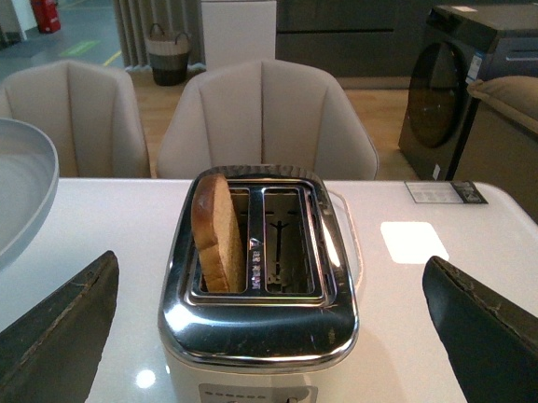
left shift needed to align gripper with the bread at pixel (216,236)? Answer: Yes.
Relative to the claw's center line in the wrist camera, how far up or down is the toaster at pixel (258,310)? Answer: Down 144 mm.
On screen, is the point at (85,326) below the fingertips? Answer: Yes.
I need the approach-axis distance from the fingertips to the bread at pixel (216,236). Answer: Around 157 mm.
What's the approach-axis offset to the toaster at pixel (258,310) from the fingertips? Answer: Around 110 mm.
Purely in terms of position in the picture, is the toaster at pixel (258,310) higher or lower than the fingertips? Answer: Lower.
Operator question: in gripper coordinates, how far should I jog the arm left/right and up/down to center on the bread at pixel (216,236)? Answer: Left 26 mm / down 113 mm.
